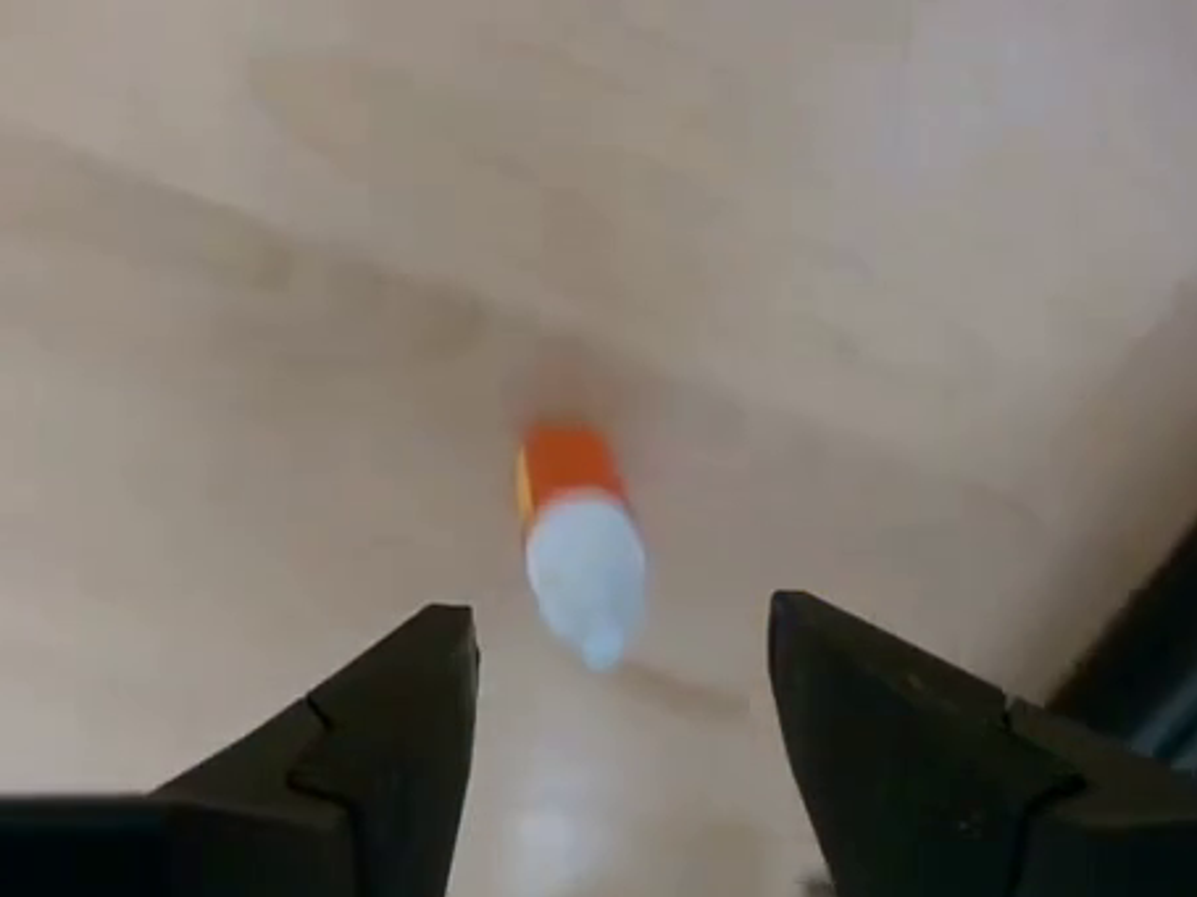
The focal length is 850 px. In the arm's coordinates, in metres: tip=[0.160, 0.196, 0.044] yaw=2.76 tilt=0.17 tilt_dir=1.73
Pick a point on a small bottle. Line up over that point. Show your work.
Small bottle: at (582, 540)
Where the gripper would land: (608, 551)
Offset right in the image ≈ -0.004 m
Offset up in the image ≈ 0.001 m
Image right, in the arm's axes = (cos(yaw), sin(yaw)) = (cos(2.76), sin(2.76)) = (-0.928, 0.372)
Image up, in the arm's axes = (-sin(yaw), cos(yaw)) = (-0.372, -0.928)
Move = offset right × image right + offset up × image up = -0.004 × (-0.928, 0.372) + 0.001 × (-0.372, -0.928) = (0.003, -0.002) m
Target = tip + move = (0.160, 0.196) + (0.003, -0.002) = (0.163, 0.194) m
Distance to move = √(0.003² + (-0.002)²) = 0.004 m
Lined up before moving (within 0.02 m)? 0.004 < 0.02, so yes
